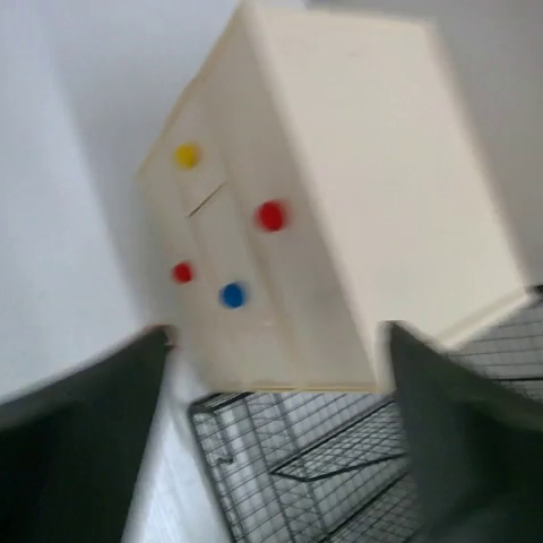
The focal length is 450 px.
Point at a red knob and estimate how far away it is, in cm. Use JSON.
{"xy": [272, 217], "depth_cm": 26.7}
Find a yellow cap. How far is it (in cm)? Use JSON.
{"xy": [189, 152], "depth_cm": 33.6}
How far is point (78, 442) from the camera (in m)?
0.08
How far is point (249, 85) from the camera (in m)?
0.26
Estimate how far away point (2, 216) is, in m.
0.37
